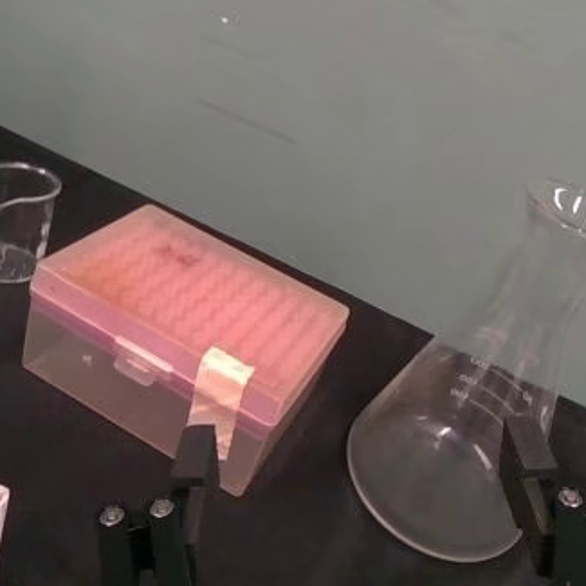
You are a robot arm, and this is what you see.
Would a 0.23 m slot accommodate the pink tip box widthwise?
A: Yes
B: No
A
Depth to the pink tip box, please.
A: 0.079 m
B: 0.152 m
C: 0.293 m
C
